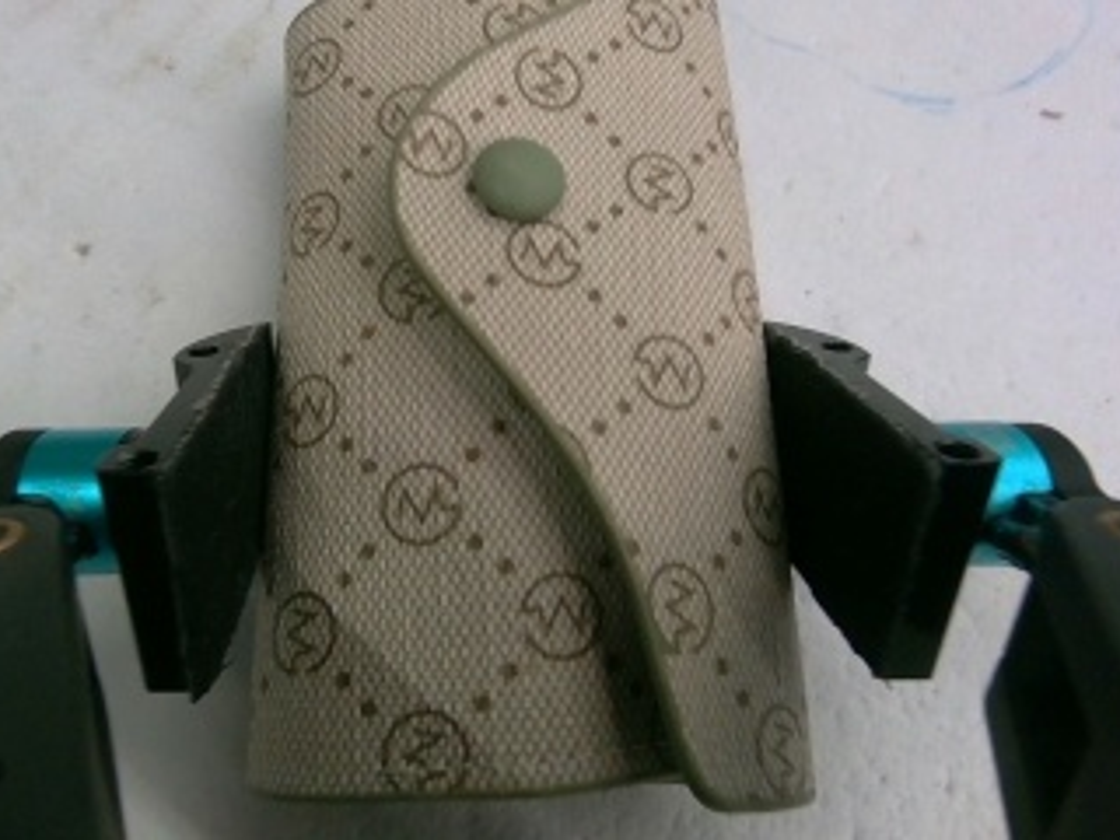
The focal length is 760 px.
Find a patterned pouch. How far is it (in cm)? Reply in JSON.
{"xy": [533, 439], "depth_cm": 7.7}
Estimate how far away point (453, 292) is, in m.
0.079
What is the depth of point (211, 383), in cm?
7.7
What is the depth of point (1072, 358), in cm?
11.8
